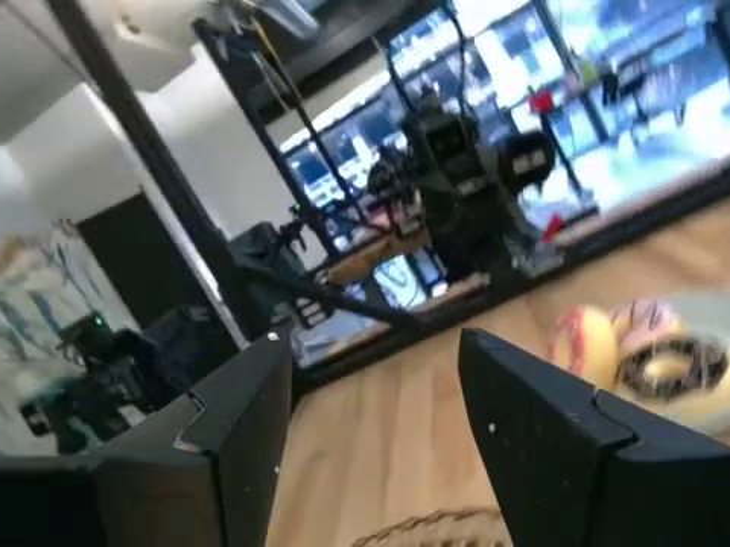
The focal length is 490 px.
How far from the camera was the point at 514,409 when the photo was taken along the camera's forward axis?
8.3 centimetres

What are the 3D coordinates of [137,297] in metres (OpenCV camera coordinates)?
(-1.438, 0.149, 3.040)

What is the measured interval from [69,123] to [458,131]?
136.49 inches

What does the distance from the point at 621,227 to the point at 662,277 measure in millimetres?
168

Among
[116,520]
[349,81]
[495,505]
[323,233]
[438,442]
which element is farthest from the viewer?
[349,81]

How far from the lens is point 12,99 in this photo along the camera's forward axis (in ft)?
10.324

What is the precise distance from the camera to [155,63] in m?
3.663

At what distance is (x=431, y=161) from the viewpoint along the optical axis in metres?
0.556

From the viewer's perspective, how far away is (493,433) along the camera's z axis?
9.1 centimetres

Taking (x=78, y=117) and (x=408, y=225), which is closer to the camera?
(x=408, y=225)

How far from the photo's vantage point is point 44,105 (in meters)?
3.191

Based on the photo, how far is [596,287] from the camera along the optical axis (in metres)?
0.605

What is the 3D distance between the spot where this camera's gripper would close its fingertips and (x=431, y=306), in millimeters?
688

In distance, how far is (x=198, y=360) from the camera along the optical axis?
929 mm

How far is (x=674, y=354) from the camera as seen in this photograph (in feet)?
1.228

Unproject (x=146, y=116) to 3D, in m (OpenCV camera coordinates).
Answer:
(-0.316, -0.228, 0.695)

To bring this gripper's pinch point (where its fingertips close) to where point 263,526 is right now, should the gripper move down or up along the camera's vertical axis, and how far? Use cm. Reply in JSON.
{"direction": "down", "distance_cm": 2.4}

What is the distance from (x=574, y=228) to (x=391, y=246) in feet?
3.339

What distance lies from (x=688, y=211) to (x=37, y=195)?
12.257 feet

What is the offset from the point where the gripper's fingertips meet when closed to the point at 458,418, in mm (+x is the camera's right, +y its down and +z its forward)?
(88, 128, 393)

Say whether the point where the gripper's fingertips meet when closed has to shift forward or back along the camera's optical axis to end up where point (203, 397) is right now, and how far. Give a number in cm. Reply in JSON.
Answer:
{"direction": "back", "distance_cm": 3.9}

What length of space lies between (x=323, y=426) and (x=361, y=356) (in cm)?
14.5

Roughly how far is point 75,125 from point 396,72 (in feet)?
8.796

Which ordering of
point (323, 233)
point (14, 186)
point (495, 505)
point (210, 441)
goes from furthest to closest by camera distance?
1. point (14, 186)
2. point (323, 233)
3. point (495, 505)
4. point (210, 441)

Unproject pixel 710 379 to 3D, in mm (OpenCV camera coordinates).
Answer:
(228, 70, 337)

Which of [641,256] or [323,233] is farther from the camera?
[323,233]

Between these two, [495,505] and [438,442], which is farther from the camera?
[438,442]
